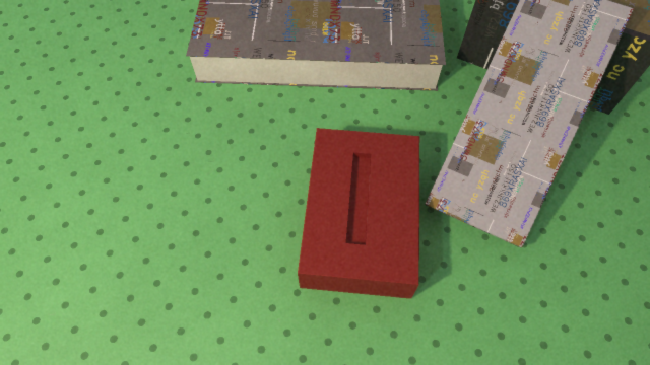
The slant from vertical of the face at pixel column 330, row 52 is 90 degrees.
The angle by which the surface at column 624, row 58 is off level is 90 degrees.
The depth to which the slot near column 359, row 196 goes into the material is 0.6 cm.
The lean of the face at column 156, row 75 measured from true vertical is 90 degrees.
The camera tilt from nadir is 29 degrees.
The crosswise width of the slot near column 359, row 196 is 1.3 cm.
